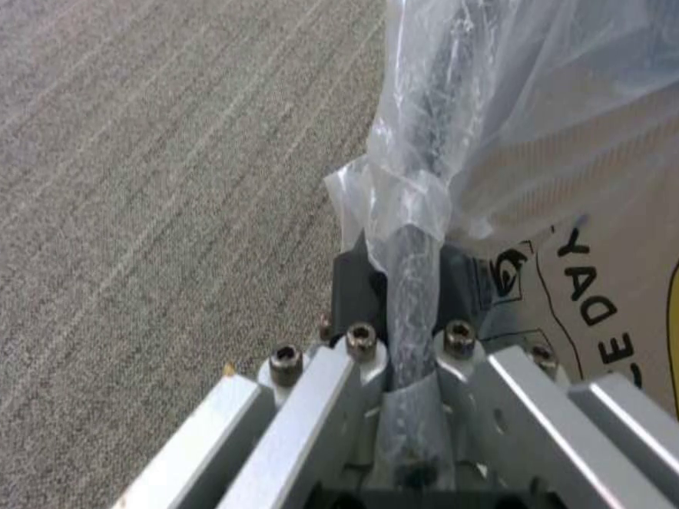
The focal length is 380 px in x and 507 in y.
- distance camera to the spot at (x=32, y=97): 54 cm
- the spot at (x=4, y=215) camera depth: 46 cm
- more remote of the spot at (x=173, y=257) and the spot at (x=639, y=176): the spot at (x=173, y=257)
- the spot at (x=300, y=278) distance from viewpoint: 44 cm
- direct distance the spot at (x=148, y=447)–the spot at (x=32, y=97): 43 cm
- depth at the spot at (x=148, y=447): 36 cm
- the spot at (x=253, y=1) z distance from camera: 65 cm
